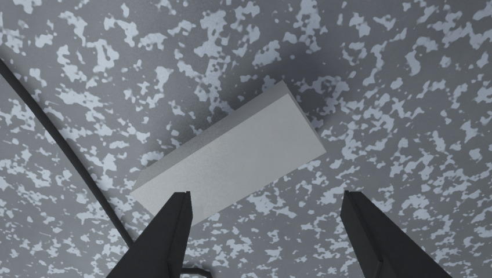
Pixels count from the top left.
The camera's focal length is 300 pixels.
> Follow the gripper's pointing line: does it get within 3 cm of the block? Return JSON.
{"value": true}
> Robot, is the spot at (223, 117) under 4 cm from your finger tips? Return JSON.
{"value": false}
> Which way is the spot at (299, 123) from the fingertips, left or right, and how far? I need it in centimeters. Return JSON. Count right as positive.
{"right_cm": 1.9}
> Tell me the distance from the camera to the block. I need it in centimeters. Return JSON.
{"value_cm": 16.5}
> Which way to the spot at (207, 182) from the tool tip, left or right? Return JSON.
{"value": "left"}
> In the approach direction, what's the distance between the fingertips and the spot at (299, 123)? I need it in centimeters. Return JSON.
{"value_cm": 3.5}
